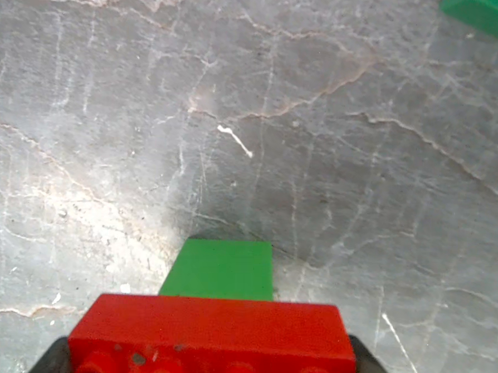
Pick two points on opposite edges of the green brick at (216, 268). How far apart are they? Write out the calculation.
Actual span ~ 3.2 cm
Edge pixels: (172, 266), (272, 271)
Span in the image = sqrt((272 - 172)**2 + (271 - 266)**2) = 100 px
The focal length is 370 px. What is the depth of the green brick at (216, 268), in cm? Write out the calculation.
Depth = focal length * actual span / span in the image = 370 * 3.2 / 100 = 11.8 cm
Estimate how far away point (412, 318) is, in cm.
13.1
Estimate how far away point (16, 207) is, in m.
0.150
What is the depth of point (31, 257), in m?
0.152
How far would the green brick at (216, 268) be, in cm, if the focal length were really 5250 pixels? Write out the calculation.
Depth = focal length * actual span / span in the image = 5250 * 3.2 / 100 = 168.0 cm
